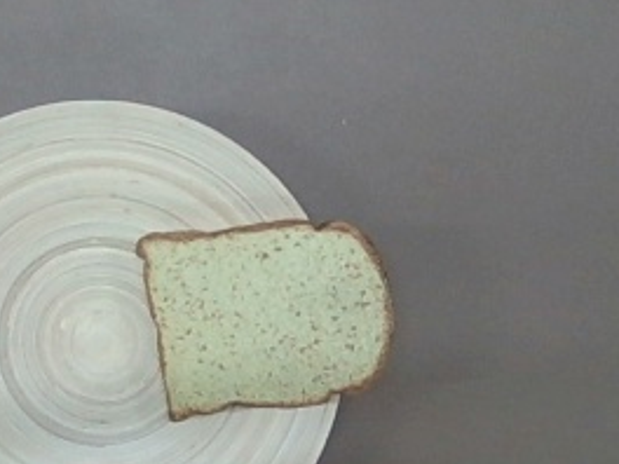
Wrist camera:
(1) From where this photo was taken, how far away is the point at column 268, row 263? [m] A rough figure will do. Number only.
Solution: 0.53
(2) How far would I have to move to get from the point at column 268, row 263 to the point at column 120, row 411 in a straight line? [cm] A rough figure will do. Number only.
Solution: 14
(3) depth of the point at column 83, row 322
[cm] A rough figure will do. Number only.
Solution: 56
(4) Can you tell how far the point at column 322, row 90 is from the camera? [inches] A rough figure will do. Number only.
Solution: 23
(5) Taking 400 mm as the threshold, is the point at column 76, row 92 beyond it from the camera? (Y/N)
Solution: Y
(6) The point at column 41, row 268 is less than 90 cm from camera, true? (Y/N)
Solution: Y
